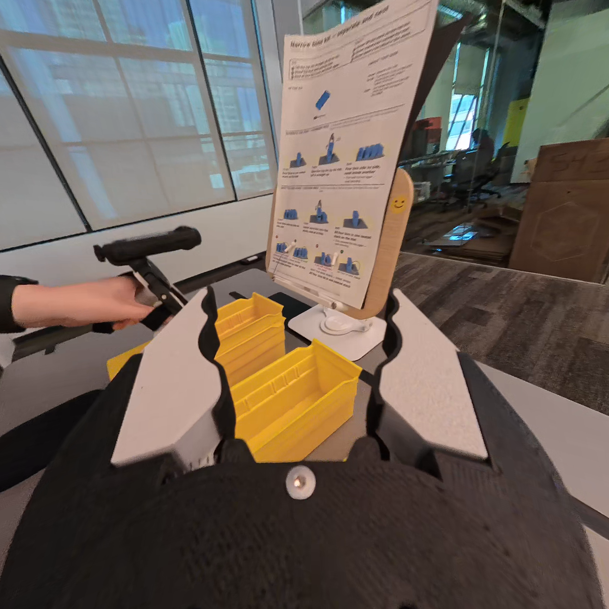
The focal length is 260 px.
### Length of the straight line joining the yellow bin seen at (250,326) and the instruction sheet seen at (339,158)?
roughly 1.1 feet

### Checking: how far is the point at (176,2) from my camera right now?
Around 7.7 feet.

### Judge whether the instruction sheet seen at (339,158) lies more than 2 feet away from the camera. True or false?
False.

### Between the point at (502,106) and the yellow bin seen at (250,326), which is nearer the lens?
The yellow bin seen at (250,326) is closest.

